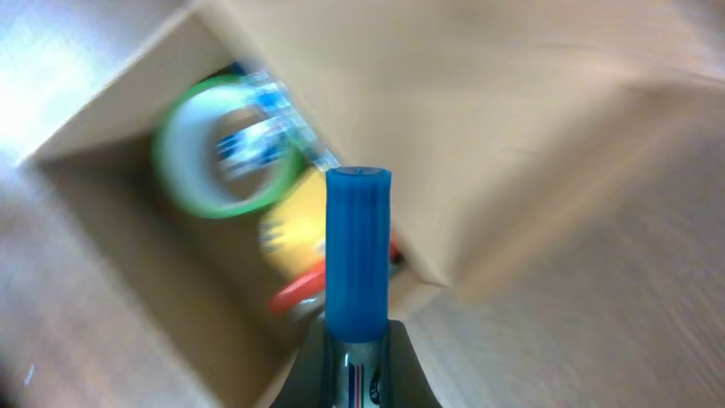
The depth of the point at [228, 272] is 28.9 cm.
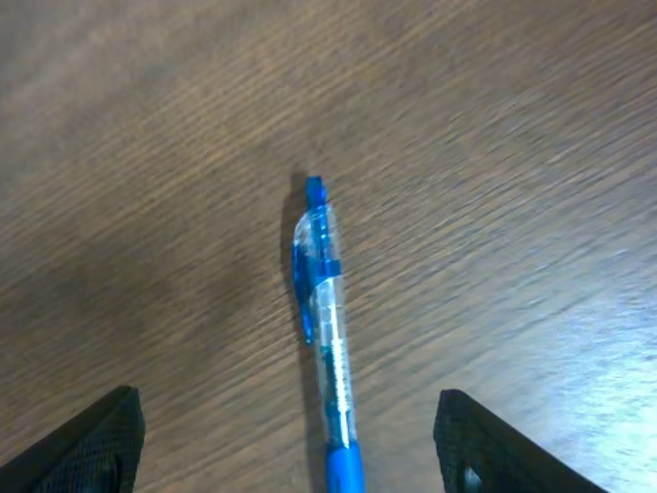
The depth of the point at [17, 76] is 14.9 cm.
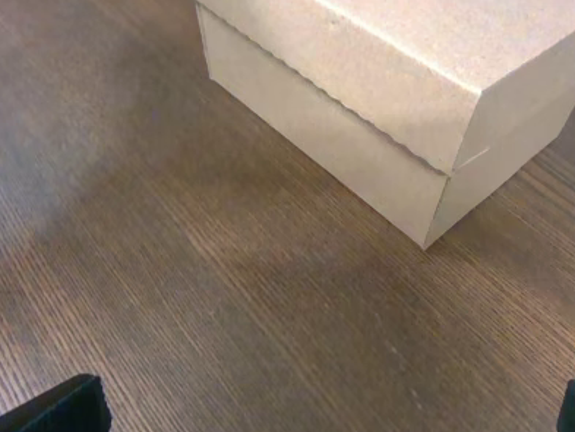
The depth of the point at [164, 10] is 39.2 cm.
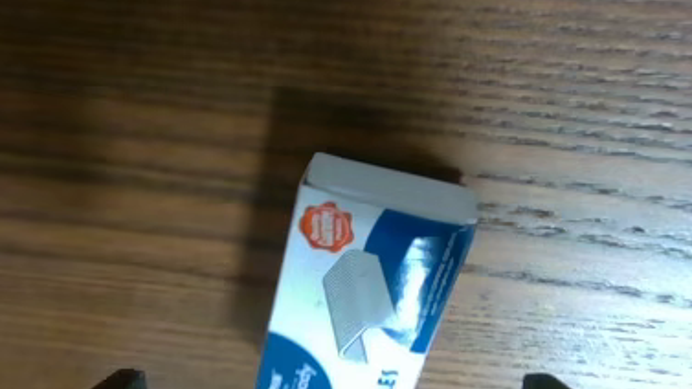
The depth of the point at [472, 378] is 13.0 cm.
